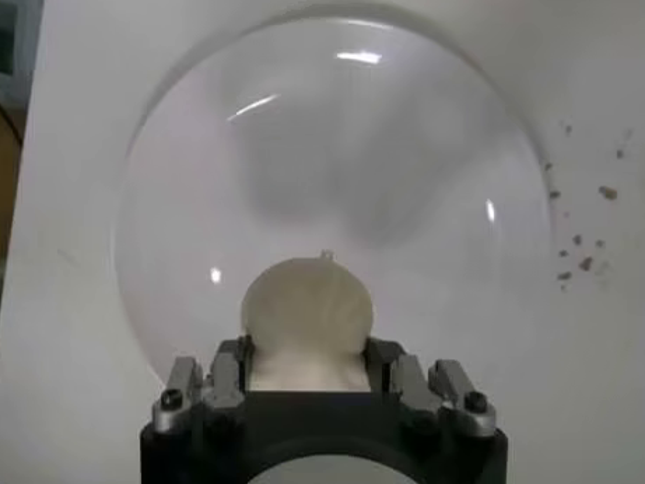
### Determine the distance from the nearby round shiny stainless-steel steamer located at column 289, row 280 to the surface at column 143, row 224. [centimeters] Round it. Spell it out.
not in frame

